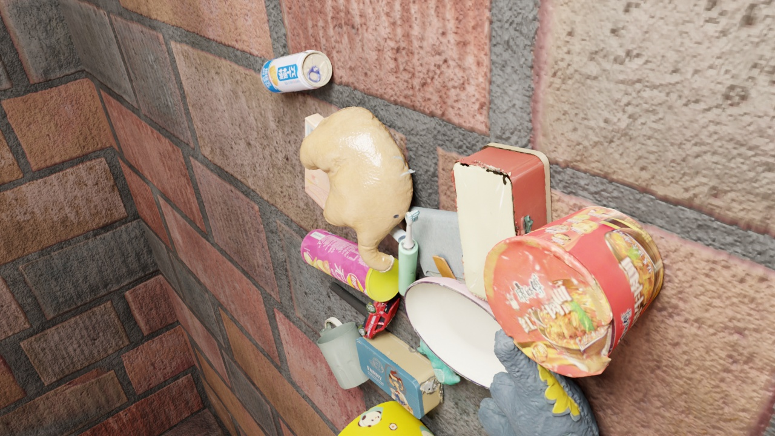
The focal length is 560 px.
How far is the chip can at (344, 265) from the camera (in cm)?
92.4
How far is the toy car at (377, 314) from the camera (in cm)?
93.3
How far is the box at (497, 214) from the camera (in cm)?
59.6
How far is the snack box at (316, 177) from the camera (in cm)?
90.0
